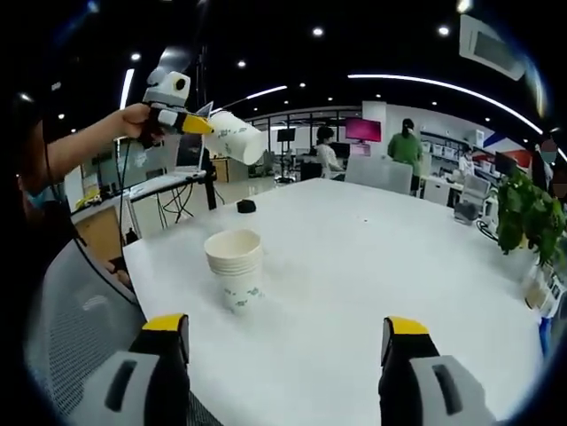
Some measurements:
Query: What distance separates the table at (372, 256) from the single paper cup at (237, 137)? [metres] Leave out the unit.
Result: 0.35
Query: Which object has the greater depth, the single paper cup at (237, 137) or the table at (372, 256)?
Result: table
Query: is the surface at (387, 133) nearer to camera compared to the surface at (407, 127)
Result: no
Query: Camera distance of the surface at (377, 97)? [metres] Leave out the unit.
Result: 3.47
